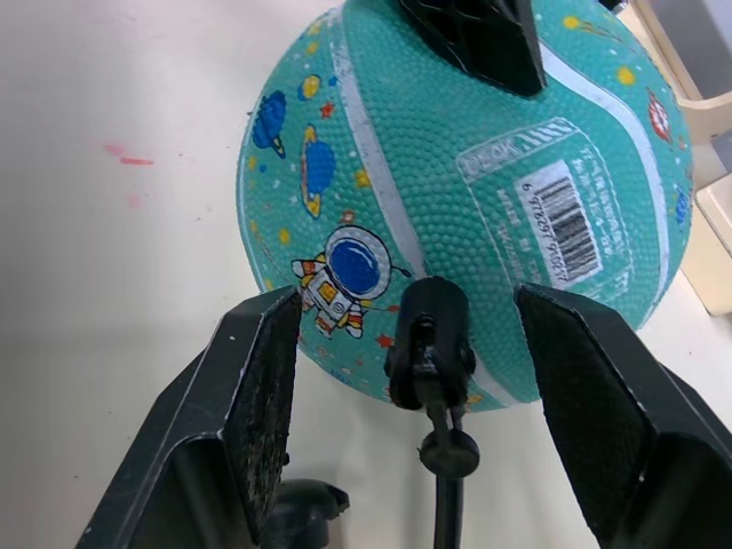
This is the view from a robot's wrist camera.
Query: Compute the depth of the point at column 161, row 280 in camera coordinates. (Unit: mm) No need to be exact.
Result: 213
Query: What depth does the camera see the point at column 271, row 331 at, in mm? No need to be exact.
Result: 77
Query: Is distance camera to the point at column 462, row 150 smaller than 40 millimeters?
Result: Nope
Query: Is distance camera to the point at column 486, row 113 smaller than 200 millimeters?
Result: Yep
